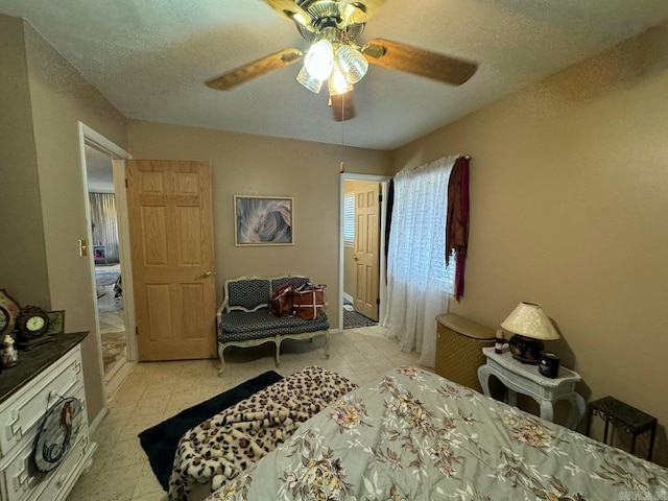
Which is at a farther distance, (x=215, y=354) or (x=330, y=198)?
(x=330, y=198)

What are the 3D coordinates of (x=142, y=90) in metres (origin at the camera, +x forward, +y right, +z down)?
(2.10, -1.50, -1.26)

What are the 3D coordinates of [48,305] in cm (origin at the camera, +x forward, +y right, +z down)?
(151, -161, 31)

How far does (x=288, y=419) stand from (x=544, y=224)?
2.06 meters

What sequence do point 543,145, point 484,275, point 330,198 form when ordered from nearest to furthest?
1. point 543,145
2. point 484,275
3. point 330,198

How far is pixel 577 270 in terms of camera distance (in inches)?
67.5

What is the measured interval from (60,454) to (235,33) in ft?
7.52

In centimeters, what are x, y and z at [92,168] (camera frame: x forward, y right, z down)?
(499, -450, -153)

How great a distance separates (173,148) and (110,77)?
95 cm

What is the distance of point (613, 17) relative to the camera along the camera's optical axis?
51.9 inches

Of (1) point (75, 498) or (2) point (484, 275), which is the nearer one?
(1) point (75, 498)

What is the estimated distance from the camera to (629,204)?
147cm

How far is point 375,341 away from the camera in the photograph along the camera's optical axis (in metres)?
3.45

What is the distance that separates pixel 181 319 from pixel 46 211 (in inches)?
65.2

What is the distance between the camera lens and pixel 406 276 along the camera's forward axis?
10.9ft

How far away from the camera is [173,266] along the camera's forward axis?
2803 mm

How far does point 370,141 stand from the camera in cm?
331

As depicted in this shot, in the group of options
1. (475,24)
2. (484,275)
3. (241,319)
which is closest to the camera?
(475,24)

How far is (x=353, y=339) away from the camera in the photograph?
11.5 feet

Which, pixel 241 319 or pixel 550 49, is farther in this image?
pixel 241 319

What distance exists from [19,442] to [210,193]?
7.23 feet

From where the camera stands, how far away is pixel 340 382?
1.59 meters

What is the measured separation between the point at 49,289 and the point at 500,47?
293 cm
